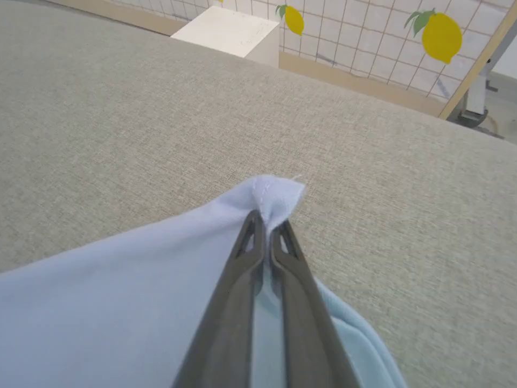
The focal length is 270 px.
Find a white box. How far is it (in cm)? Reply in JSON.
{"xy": [229, 32], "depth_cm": 68.4}
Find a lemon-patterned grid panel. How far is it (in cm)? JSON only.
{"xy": [396, 37], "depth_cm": 58.4}
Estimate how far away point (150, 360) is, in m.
0.12
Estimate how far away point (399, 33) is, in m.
0.57
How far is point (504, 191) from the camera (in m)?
0.17
